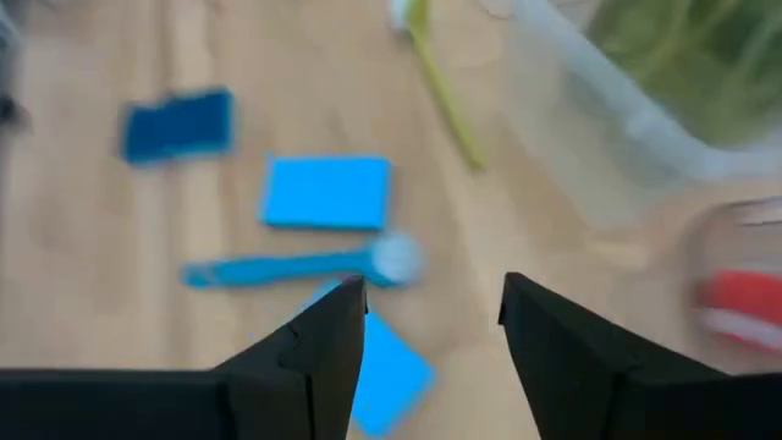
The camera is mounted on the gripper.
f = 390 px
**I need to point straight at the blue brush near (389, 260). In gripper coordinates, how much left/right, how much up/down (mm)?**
left 14 mm / down 73 mm

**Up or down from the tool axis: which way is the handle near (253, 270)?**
down

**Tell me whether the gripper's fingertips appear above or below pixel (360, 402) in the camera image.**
above

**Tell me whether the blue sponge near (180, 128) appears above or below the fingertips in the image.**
above

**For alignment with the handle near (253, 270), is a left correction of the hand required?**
yes

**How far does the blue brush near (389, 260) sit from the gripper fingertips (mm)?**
181 mm

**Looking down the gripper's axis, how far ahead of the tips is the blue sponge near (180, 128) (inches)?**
11.1 in

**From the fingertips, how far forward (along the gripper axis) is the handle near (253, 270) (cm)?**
18.5 cm

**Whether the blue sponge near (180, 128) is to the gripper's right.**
no

